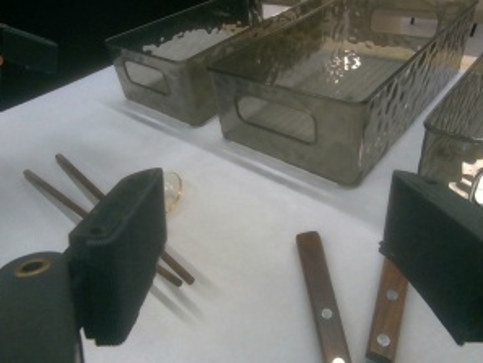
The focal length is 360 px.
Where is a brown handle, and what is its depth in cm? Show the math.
Position in the image: (384, 337)
Opposite edges: (374, 309), (402, 314)
Size in the image = sqrt((402 - 374)**2 + (314 - 309)**2) = 28 px
Physical size ~ 1.5 cm
Depth = focal length * physical size / size in the image = 360 * 1.5 / 28 = 19.3 cm
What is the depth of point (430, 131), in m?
0.201
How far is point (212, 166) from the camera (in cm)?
33.0
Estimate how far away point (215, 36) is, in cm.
55.6
